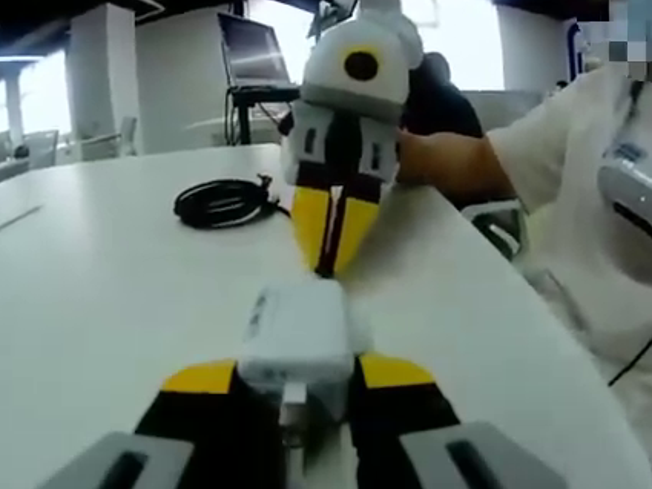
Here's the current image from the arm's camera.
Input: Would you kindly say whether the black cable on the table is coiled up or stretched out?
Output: The black cable is coiled up.
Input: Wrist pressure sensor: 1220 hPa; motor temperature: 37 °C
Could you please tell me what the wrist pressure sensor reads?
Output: 1220 hPa
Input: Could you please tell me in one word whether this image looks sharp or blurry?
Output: Blurry
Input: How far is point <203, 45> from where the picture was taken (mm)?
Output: About 3912 millimetres from the camera.
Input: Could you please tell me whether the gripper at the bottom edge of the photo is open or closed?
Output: Closed around a white object
